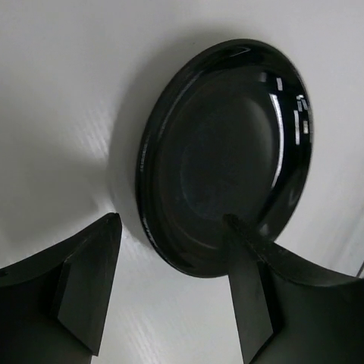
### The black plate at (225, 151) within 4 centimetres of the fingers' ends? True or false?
False

